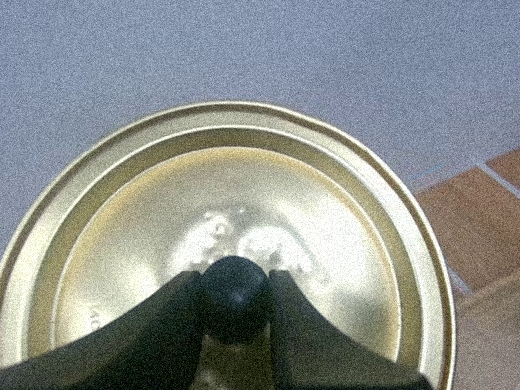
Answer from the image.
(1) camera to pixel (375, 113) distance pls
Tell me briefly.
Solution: The depth at pixel (375, 113) is 13.2 in.
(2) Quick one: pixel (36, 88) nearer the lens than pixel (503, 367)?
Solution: Yes
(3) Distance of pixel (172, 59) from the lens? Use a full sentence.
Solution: From where the picture was taken, pixel (172, 59) is about 8.7 in away.
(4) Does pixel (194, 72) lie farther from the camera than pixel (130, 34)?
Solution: Yes
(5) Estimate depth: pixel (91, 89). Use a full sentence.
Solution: From where the picture was taken, pixel (91, 89) is about 8.4 in away.
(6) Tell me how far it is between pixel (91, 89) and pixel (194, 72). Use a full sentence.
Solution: The direct distance between pixel (91, 89) and pixel (194, 72) works out to 2.4 in.
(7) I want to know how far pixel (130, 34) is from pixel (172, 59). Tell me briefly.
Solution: The estimated distance from pixel (172, 59) to pixel (130, 34) is 1.1 in.
